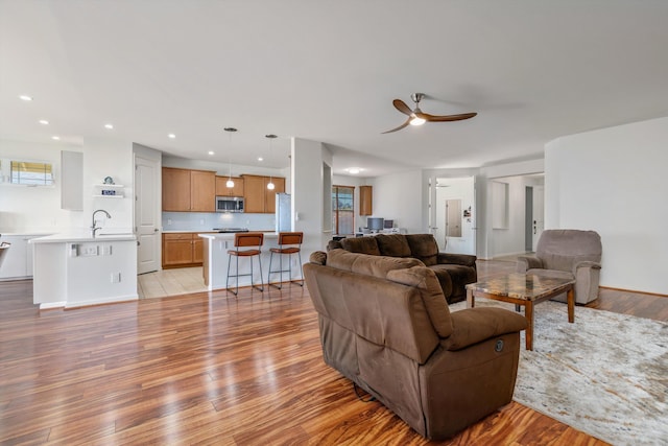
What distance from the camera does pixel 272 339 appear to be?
9.67ft

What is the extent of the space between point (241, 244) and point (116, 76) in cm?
254

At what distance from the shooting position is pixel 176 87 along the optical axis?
3.41 m

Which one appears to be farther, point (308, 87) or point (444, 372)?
point (308, 87)

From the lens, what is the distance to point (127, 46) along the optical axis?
2.61m

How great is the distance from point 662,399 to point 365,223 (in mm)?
8847

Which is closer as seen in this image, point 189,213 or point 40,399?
point 40,399

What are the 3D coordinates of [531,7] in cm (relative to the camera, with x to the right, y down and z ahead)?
(139, -152, 212)

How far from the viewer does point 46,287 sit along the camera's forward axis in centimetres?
404

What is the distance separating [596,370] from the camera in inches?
90.2

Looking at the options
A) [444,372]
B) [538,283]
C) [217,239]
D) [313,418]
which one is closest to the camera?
[444,372]

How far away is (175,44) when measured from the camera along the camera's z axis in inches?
102

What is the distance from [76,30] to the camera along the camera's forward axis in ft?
7.88

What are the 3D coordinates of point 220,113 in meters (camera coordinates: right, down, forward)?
(-1.60, -1.55, 4.27)

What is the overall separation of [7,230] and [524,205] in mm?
13416

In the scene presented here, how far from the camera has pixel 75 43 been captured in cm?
257

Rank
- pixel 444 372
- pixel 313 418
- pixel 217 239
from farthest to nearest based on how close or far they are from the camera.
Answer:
pixel 217 239, pixel 313 418, pixel 444 372

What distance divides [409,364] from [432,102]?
10.9 feet

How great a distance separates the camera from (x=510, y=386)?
183cm

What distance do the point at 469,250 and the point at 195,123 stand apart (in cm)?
780

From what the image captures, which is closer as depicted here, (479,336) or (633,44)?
(479,336)

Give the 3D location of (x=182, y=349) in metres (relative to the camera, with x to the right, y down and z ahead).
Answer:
(-1.38, 1.15, 2.74)

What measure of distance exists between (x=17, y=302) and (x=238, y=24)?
16.3ft
